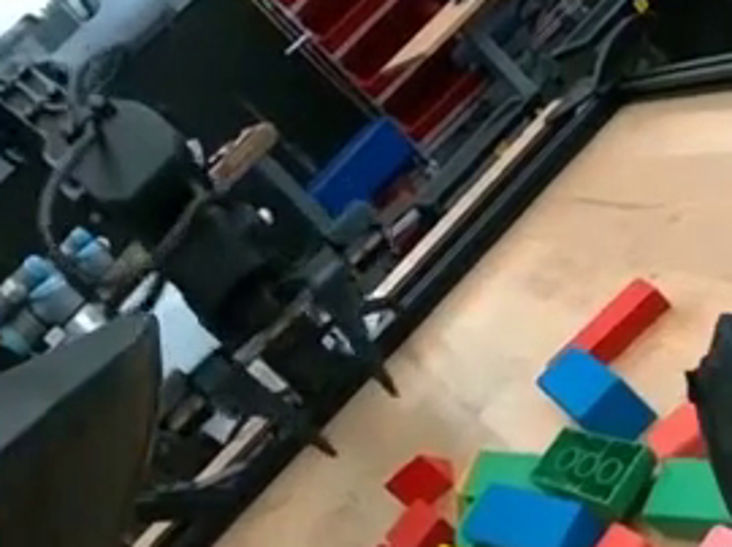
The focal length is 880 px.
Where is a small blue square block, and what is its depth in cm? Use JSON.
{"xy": [540, 529], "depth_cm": 37.2}
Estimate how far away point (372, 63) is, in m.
4.439
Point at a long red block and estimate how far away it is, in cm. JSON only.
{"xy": [635, 310], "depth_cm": 48.3}
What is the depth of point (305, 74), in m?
4.621
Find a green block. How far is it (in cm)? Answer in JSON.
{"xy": [684, 505], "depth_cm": 33.9}
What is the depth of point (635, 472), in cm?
36.6
